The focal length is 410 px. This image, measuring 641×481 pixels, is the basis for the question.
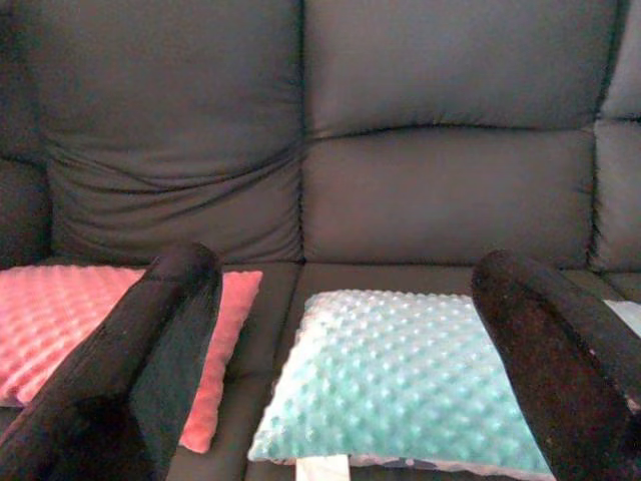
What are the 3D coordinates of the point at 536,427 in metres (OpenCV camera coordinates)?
(0.040, 0.035, 0.076)

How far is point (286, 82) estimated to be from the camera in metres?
0.725

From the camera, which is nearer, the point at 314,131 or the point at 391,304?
the point at 391,304

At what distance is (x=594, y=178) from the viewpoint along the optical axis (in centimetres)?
71.1

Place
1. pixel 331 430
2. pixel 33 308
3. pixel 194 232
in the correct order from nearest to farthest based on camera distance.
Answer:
1. pixel 331 430
2. pixel 33 308
3. pixel 194 232

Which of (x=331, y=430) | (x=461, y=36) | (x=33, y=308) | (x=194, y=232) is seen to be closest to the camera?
(x=331, y=430)

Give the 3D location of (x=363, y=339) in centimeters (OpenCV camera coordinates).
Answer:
(4.0, 10.3, 42.3)

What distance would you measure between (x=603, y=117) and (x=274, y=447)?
2.475 ft

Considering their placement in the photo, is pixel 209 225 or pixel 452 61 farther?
pixel 209 225

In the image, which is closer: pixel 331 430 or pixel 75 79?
pixel 331 430

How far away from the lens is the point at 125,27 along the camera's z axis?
65.3cm

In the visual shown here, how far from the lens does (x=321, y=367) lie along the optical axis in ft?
1.327

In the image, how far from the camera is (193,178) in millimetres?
729

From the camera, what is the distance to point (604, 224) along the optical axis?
0.704 metres

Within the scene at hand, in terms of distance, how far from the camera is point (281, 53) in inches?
27.58

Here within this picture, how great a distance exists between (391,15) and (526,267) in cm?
67.9

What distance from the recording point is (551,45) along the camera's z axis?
0.644 m

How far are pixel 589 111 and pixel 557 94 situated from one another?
0.245 ft

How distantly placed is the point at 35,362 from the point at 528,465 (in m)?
0.494

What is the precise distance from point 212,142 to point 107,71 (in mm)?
206

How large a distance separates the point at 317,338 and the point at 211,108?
1.518 ft

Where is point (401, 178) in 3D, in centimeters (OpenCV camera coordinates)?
(13.8, -11.2, 72.4)

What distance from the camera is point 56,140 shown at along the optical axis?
29.35 inches
